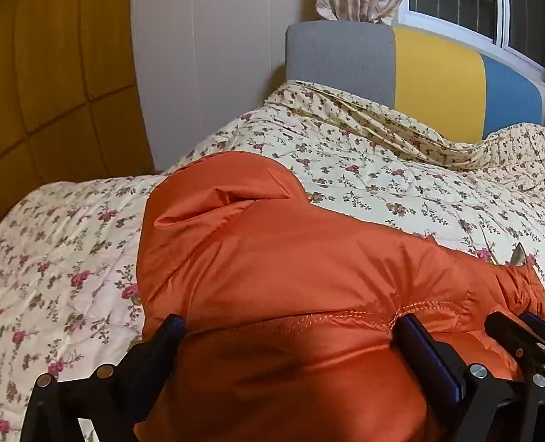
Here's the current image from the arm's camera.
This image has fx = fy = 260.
Query: Please tell me the depth of the spot at pixel column 497, row 253 as seen from the camera. Give it in centimetres. Just the number.
Result: 21.9
Query: Give me the direct distance from the spot at pixel column 443, row 145 to the spot at pixel column 497, row 253. Give it in centimetres. Just the number.
Result: 59.7
Query: Which one is more in the foreground, the spot at pixel column 131, row 158 or the spot at pixel column 239, row 31?
Result: spot at pixel column 239, row 31
